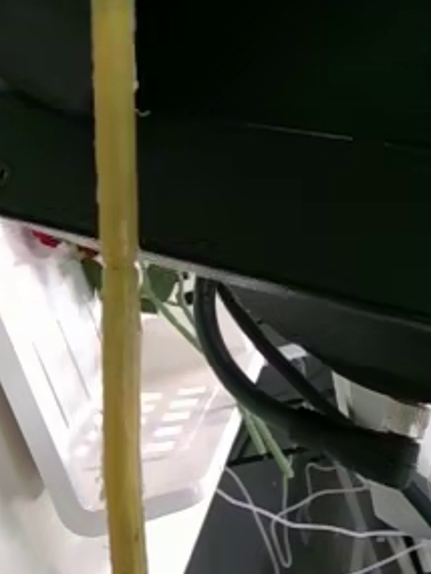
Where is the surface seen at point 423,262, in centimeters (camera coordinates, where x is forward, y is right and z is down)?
(8.5, 2.2, -0.3)

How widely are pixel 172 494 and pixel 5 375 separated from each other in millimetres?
139

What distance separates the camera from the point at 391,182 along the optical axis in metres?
0.086

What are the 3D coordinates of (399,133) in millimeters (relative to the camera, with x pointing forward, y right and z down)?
(96, 22, -19)

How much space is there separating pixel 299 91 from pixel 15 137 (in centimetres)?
4.0

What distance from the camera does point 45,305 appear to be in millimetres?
630

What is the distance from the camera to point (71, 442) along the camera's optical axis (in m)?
0.614

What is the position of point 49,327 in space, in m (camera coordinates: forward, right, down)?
(0.625, -0.133, 0.032)

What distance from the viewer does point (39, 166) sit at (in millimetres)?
109

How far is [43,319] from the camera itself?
0.622 metres

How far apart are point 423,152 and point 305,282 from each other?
1.9 cm

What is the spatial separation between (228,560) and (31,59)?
2919 millimetres

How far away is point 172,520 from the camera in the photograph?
76.8 centimetres

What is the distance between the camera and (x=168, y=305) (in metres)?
0.671

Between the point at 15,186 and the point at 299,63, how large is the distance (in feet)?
0.142

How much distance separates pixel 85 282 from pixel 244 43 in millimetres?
610

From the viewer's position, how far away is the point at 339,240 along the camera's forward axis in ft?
0.292

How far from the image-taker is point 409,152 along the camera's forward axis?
85 millimetres

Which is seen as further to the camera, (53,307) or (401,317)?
(53,307)
